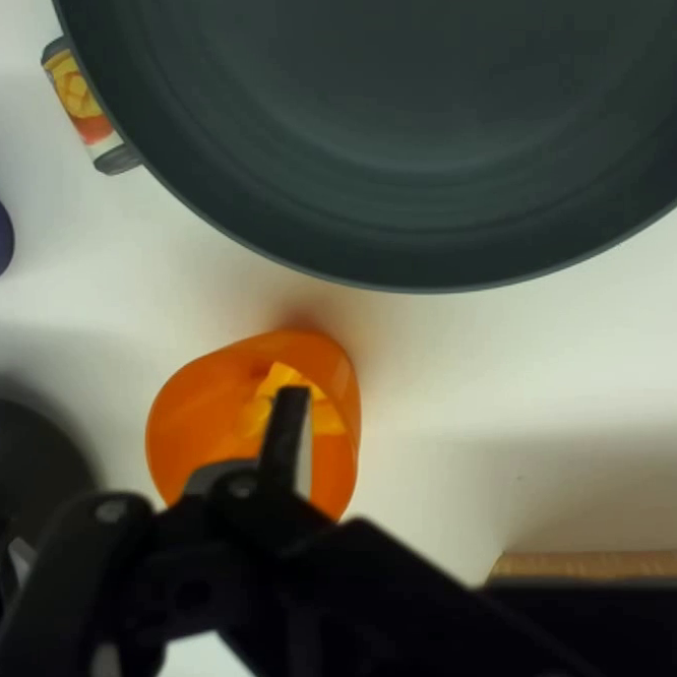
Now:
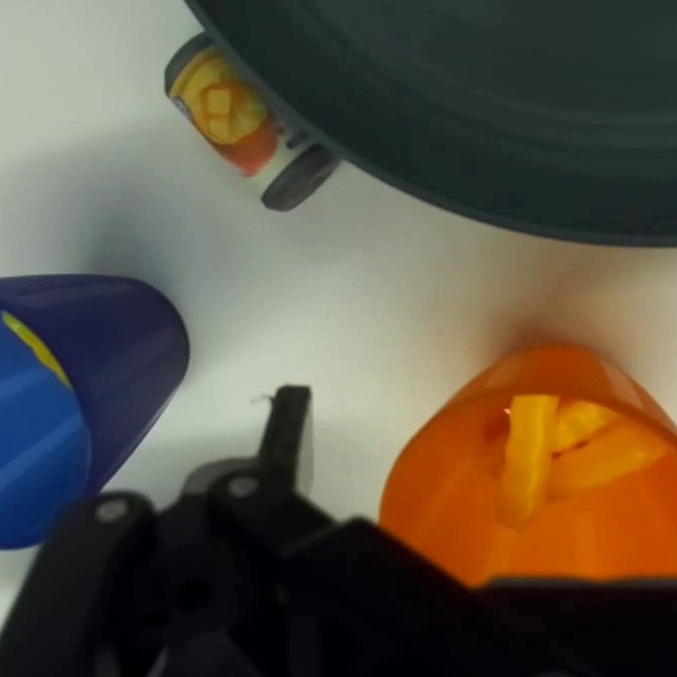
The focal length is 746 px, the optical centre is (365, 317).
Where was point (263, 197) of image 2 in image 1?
[95, 162]
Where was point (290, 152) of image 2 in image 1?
[120, 138]
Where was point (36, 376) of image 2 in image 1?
out of view
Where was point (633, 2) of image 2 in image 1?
[363, 118]
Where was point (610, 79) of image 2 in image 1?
[336, 162]
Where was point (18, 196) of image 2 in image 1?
out of view
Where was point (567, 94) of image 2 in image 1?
[307, 162]
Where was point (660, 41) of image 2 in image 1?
[372, 148]
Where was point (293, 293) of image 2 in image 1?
[104, 234]
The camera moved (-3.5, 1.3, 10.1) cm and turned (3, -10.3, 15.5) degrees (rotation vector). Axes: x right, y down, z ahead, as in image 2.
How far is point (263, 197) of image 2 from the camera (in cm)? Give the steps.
Match in image 1: (95, 162)
Lens distortion: small
Corrected for the turn = (95, 162) rotated by (-3, 10.3, -15.5) degrees = (215, 264)
Disparity in y = 264 − 197 = 67 px
Pixels from centre = 264 − 317 = -53 px
Depth = (focal length × move down − pixels from centre × move ahead) ÷ disparity = (746 × 1.3 − (-53) × 10.1) ÷ 67 = (969.8 − (-535.3)) ÷ 67 = 1505.1 ÷ 67 = 22.5 cm
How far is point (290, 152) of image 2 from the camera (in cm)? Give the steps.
Match in image 1: (120, 138)
Lens distortion: small
Corrected for the turn = (120, 138) rotated by (-3, 10.3, -15.5) degrees = (231, 236)
Disparity in y = 236 − 152 = 84 px
Pixels from centre = 236 − 317 = -81 px
Depth = (focal length × move down − pixels from centre × move ahead) ÷ disparity = (746 × 1.3 − (-81) × 10.1) ÷ 84 = (969.8 − (-818.1)) ÷ 84 = 1787.9 ÷ 84 = 21.3 cm
